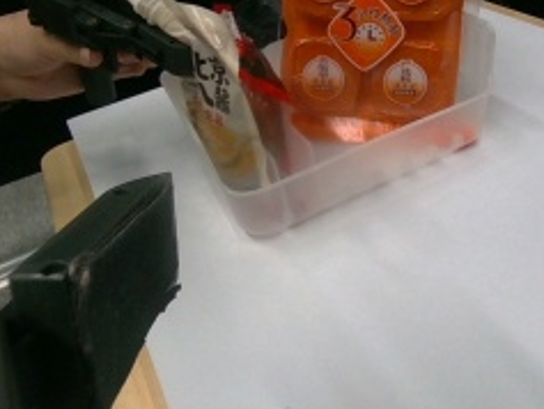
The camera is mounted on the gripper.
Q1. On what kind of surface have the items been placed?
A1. They rest on a flat white surface with a light wooden edge visible beneath it.

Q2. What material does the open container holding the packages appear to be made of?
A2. Translucent plastic

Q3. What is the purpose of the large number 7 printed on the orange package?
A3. The large number printed on the orange package is a 3, not a 7, and its purpose is not evident from the photo.

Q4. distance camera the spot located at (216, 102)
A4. Depth: 32.1 centimetres.

